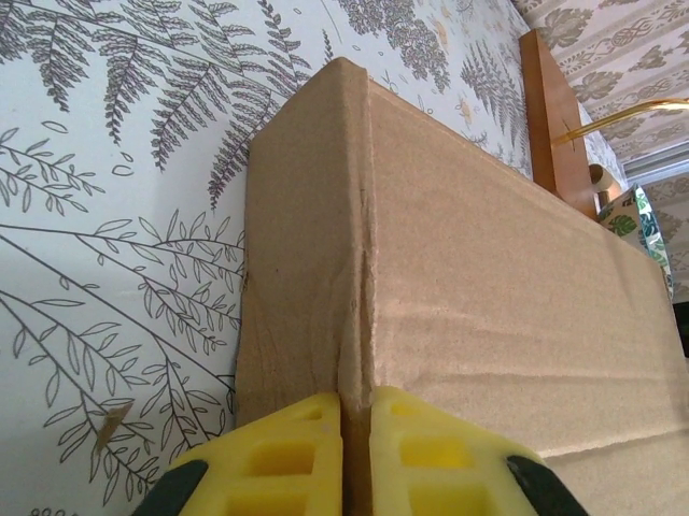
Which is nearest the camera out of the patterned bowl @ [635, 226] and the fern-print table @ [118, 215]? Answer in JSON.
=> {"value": "fern-print table"}
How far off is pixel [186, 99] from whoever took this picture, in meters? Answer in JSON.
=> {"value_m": 0.128}
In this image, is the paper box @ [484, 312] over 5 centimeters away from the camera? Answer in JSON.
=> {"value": true}
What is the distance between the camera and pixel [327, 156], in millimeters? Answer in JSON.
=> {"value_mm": 104}
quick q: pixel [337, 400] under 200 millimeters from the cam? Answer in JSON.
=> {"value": true}
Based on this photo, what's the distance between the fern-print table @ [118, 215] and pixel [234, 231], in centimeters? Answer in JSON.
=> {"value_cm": 3.3}
